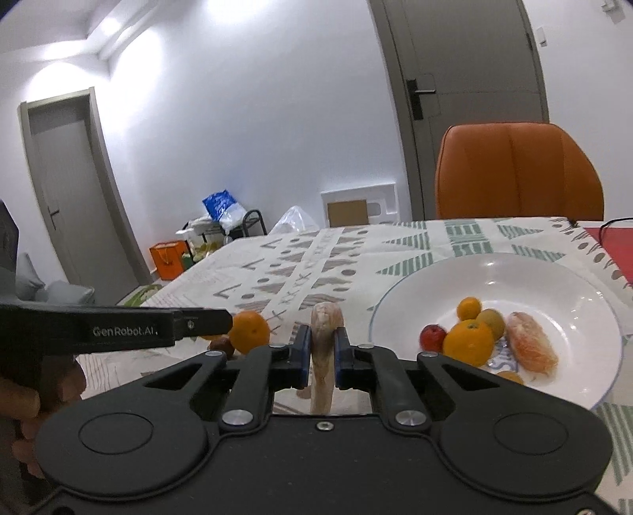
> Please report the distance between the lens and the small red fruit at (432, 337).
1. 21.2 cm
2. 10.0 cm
1
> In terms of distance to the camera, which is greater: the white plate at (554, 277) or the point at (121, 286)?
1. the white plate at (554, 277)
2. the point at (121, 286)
2
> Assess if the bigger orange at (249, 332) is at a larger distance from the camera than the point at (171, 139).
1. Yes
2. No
2
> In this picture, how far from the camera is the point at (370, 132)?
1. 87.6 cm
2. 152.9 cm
2
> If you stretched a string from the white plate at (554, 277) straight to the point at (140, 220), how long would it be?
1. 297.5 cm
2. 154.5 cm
1
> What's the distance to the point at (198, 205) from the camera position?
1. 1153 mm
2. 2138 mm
2
